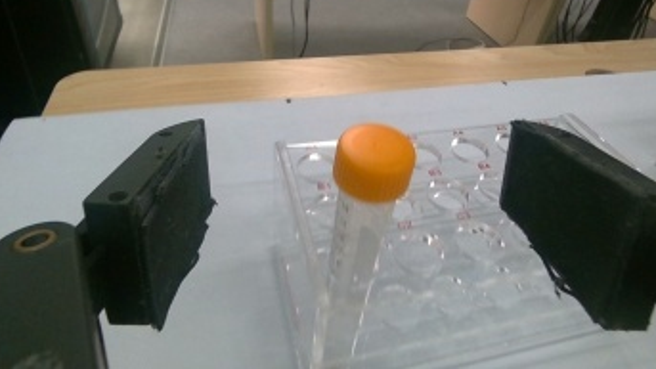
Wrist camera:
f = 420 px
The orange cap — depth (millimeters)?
103 mm

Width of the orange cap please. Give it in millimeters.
20 mm

